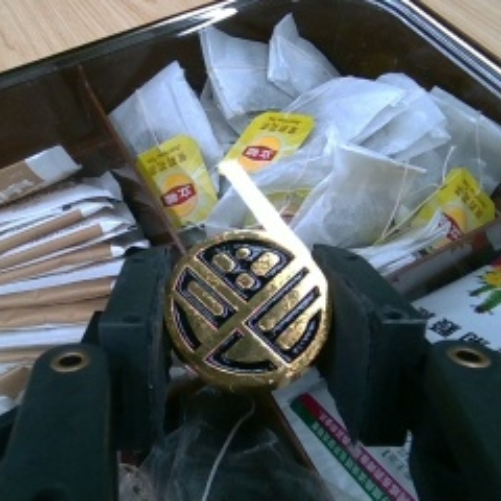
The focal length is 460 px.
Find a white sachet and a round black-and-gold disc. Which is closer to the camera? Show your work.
White sachet: pixel (347, 209), depth ≈ 14.4 cm
Round black-and-gold disc: pixel (247, 316), depth ≈ 8.6 cm
Depths: 8.6 < 14.4
Closer to the camera: round black-and-gold disc
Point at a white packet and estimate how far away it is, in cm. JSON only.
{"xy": [46, 168], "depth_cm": 15.7}
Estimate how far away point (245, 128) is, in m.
0.17
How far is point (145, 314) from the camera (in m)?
0.07
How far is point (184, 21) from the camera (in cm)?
17.7
